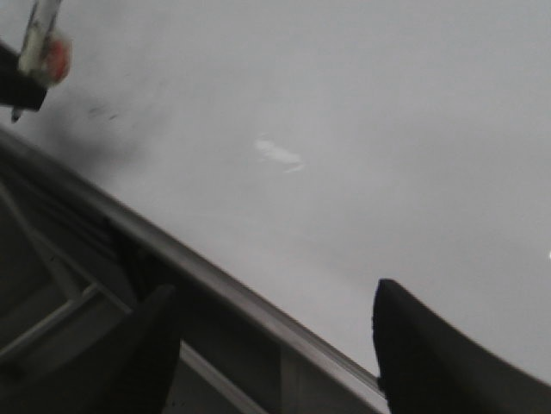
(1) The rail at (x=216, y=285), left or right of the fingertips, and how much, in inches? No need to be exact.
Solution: Left 2 inches
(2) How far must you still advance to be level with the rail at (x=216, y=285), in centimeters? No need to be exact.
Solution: 21 centimeters
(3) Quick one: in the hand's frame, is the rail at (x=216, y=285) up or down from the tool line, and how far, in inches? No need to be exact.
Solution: Down 5 inches
